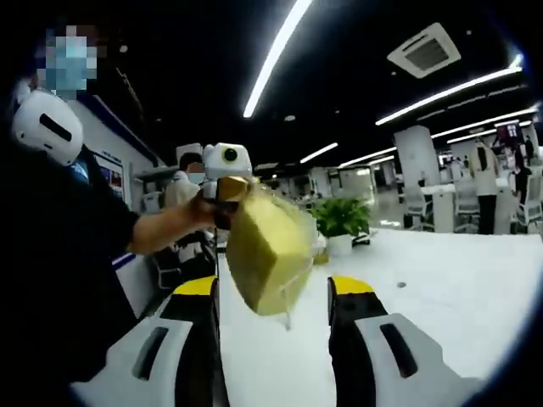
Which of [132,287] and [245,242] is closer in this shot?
[245,242]

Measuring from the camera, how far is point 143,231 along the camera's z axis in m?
0.317

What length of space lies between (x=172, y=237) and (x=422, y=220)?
11.520 feet

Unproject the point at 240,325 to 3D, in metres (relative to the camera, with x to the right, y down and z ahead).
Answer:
(-0.103, 0.395, 0.463)

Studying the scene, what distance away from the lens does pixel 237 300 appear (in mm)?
629

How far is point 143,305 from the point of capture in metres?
1.572

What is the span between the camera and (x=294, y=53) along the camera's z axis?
1.757 m

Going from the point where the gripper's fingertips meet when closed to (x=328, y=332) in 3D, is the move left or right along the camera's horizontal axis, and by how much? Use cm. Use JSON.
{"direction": "right", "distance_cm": 13.5}

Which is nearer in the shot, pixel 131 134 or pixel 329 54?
pixel 329 54

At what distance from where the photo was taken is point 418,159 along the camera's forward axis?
3.794 metres

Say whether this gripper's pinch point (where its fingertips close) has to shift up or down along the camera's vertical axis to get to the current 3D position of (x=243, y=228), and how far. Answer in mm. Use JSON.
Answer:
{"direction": "up", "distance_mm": 34}

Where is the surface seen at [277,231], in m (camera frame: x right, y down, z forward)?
(0.003, 0.020, 0.116)

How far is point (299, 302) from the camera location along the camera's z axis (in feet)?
1.808

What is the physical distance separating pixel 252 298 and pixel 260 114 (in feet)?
11.804

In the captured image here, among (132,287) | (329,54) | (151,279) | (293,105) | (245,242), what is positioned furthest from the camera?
(293,105)

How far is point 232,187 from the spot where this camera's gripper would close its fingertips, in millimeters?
99

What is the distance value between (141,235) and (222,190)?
0.285 metres

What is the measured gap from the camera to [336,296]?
0.081 meters

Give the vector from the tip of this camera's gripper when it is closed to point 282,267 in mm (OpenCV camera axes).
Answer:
(-6, -15, -25)

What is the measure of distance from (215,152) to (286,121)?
3.779 meters

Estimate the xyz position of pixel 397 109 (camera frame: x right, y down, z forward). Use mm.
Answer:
(2710, -1983, 2845)

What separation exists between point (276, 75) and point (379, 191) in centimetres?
439.3

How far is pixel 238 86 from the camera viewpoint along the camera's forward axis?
91.28 inches

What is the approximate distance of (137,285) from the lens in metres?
1.608

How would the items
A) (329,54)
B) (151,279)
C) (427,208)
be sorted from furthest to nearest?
(427,208), (151,279), (329,54)

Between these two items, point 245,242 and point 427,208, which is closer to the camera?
point 245,242

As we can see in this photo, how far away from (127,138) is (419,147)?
673.2 centimetres
